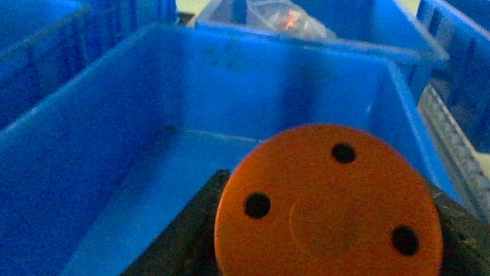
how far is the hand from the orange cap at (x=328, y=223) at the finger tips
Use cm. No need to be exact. Something like 3 cm.
